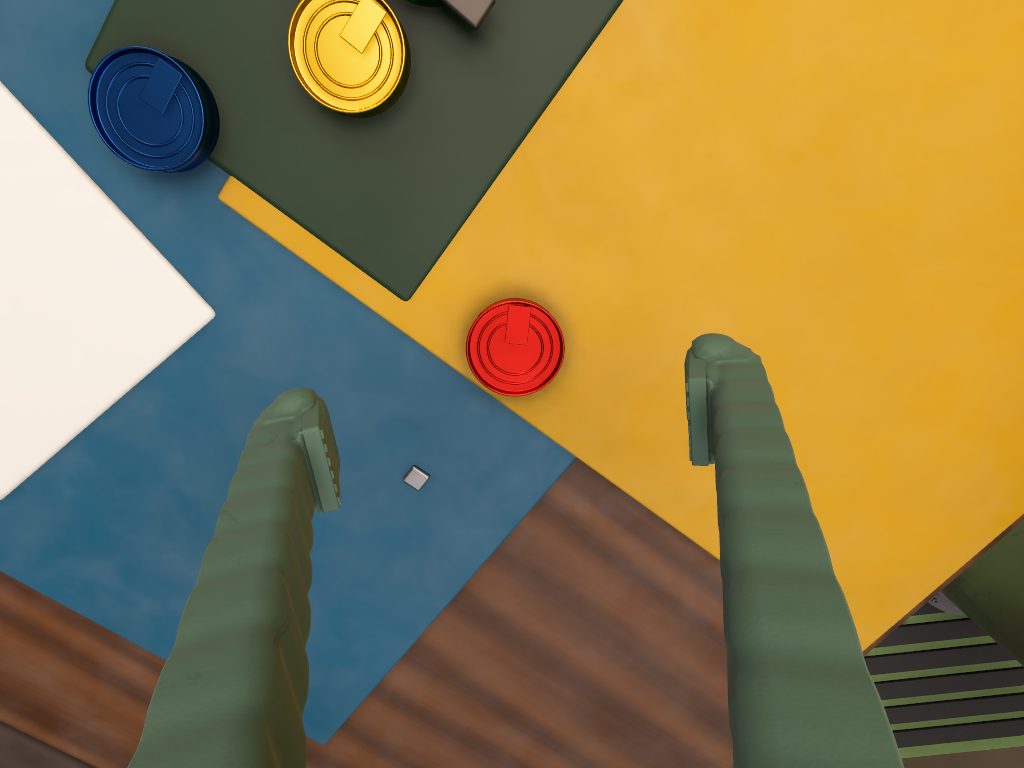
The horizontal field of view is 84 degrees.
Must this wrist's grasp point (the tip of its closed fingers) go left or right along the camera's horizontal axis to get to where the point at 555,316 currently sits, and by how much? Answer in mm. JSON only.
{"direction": "right", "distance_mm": 29}

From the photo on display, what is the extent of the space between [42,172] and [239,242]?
0.378 ft

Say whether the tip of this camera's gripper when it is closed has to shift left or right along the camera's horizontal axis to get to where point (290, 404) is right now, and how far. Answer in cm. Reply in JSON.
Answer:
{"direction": "left", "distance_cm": 8.1}

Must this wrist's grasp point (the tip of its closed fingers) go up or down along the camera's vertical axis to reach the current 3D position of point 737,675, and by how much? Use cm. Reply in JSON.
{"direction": "down", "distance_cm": 3.2}

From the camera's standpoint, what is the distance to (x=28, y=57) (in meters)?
0.318

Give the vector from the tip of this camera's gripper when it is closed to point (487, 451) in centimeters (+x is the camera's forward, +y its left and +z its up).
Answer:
(15.8, 1.5, -3.7)

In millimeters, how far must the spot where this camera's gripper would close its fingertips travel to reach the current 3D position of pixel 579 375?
147

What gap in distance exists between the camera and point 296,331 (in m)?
0.366

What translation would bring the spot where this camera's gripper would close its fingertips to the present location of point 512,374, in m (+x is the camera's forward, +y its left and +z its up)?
(0.128, -0.002, 0.016)

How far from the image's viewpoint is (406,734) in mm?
474

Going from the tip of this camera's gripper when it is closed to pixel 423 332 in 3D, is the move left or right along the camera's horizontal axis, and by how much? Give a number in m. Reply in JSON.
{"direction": "left", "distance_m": 0.055}

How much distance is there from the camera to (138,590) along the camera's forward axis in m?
0.424

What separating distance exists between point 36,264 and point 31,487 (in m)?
0.160

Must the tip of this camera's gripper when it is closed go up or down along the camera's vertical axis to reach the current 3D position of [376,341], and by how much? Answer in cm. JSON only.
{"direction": "up", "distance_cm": 3.7}

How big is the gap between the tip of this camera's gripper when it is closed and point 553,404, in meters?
0.148

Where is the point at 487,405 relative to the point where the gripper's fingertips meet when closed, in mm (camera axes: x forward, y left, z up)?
(148, 15, -5)

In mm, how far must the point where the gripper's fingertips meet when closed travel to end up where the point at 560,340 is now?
131

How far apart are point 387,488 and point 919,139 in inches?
15.55

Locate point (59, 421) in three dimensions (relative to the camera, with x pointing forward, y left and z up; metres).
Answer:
(0.380, 0.302, -0.025)

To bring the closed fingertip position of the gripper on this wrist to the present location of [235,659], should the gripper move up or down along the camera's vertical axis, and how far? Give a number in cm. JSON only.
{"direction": "down", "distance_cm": 3.5}
